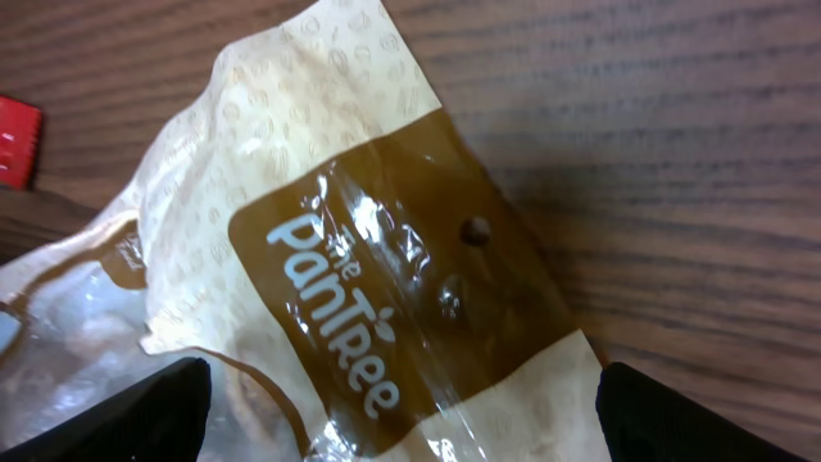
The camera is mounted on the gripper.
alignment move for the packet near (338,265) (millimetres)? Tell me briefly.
18 mm to the left and 17 mm up, then it's aligned.
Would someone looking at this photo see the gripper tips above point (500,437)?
Yes.
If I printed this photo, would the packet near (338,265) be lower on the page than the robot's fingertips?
No.
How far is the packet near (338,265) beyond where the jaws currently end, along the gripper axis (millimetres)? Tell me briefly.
The packet near (338,265) is 24 mm ahead.
